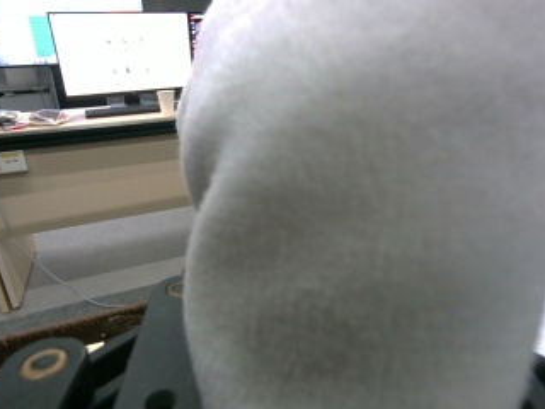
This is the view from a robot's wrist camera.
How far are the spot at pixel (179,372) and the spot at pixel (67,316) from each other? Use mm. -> approx. 1710mm
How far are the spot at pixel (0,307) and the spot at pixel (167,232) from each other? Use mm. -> approx. 926mm
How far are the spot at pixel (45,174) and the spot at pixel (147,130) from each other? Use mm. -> approx. 561mm
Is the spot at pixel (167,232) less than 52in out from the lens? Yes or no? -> no
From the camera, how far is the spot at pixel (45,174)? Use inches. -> approx. 55in
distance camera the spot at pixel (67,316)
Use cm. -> approx. 149cm
